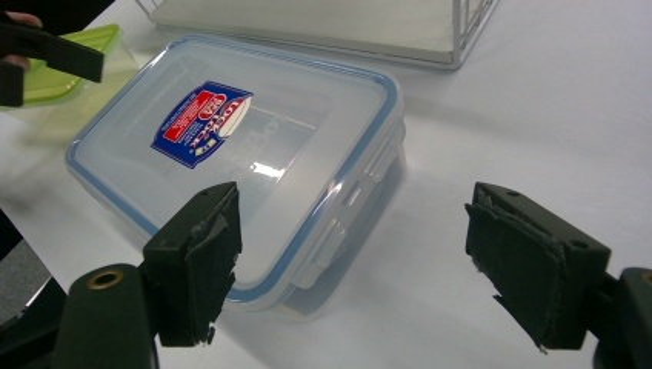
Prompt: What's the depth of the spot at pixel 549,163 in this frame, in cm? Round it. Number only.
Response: 18

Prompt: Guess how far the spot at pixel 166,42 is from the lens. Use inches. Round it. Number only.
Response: 16

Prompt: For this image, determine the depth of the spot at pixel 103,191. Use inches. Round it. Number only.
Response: 7

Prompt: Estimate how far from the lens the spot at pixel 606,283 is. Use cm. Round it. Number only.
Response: 6

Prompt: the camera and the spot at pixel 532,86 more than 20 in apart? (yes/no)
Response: no

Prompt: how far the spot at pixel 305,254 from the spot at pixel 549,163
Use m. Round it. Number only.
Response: 0.14

